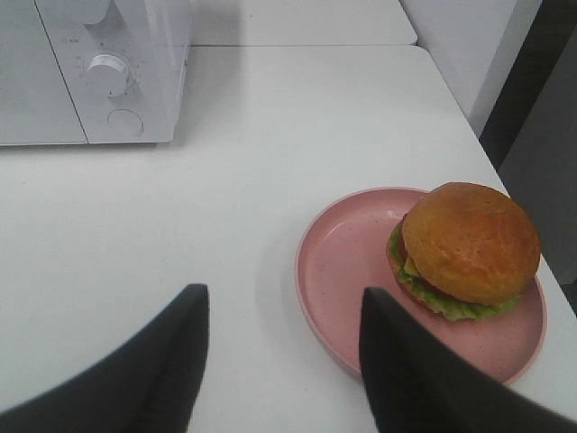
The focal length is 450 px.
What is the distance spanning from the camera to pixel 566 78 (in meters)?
1.019

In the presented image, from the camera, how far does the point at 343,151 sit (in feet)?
1.732

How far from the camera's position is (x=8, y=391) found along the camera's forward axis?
13.35 inches

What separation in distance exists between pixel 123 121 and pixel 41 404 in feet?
1.490

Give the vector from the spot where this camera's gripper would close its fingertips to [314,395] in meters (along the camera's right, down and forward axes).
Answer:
(0.019, 0.115, 0.220)

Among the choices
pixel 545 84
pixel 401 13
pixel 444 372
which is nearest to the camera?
pixel 444 372

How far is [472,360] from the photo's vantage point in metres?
0.352

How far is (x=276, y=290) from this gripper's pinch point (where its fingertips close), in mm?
283

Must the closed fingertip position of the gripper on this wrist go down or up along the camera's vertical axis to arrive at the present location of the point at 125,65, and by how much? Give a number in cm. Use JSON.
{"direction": "up", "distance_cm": 16.0}

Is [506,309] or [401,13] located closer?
[506,309]

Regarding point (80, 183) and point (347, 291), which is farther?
point (80, 183)

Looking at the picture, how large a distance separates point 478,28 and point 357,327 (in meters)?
0.396

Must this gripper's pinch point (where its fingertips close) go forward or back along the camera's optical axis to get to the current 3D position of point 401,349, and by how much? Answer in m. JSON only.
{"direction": "back", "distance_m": 0.031}

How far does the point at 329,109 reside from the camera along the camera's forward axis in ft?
1.902

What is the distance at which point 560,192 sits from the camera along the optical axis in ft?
3.477

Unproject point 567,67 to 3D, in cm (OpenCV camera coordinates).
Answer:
(62.1, -29.8, 101.5)

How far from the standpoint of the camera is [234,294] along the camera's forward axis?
0.396 m

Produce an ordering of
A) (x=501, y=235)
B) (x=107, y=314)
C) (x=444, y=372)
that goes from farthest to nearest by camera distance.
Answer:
(x=107, y=314) → (x=501, y=235) → (x=444, y=372)

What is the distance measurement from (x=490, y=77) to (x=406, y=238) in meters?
0.285

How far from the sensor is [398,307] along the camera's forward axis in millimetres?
104

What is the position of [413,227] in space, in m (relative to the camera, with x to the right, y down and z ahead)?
(0.100, 0.022, 0.363)

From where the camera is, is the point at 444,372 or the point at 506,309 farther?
the point at 506,309

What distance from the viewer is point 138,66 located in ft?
1.430

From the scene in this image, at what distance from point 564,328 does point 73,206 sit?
467 mm

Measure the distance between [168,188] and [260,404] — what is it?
0.795 feet

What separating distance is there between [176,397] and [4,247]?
0.418 meters

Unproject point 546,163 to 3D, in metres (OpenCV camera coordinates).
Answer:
(0.621, -0.090, 1.097)
